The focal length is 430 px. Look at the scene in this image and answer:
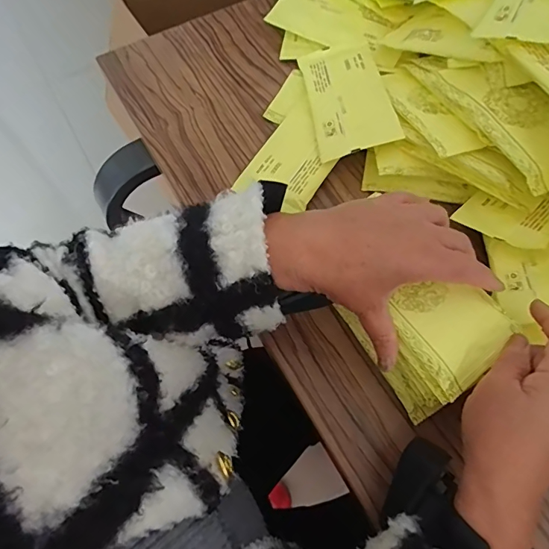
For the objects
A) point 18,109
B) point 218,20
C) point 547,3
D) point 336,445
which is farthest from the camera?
point 18,109

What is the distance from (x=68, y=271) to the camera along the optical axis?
0.311m

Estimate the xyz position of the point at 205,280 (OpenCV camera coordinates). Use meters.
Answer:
(-0.046, 0.004, 0.285)

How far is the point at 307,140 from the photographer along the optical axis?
0.465 m

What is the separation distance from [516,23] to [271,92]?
0.260 metres

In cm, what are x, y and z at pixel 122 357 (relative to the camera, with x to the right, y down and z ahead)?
(-8.7, 4.8, 24.4)

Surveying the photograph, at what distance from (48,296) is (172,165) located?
239mm

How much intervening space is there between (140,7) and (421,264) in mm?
1017

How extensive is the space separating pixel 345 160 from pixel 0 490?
41.0cm

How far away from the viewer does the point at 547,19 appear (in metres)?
0.390

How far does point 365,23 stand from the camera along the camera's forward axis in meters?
0.529

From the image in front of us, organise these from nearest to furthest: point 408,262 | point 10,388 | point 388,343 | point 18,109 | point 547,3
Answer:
1. point 10,388
2. point 408,262
3. point 388,343
4. point 547,3
5. point 18,109

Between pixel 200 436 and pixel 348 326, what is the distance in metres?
0.166

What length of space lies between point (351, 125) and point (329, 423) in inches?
11.84

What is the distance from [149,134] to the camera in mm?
493

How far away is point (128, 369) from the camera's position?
0.803 feet

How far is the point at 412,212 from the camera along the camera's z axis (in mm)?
311

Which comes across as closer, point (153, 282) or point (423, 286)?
point (153, 282)

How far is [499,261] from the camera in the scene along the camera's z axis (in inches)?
15.72

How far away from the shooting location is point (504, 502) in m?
0.257

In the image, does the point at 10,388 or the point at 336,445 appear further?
the point at 336,445

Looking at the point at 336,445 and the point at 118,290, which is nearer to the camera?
the point at 118,290

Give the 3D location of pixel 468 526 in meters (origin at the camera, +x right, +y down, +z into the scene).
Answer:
(0.119, 0.154, 0.260)
